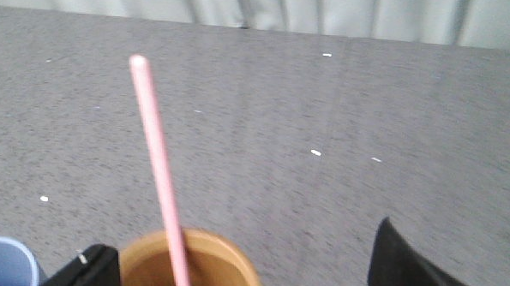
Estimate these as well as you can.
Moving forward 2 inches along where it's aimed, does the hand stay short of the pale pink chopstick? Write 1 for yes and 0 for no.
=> 1
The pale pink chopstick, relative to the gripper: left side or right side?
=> left
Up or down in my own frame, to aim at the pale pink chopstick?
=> up
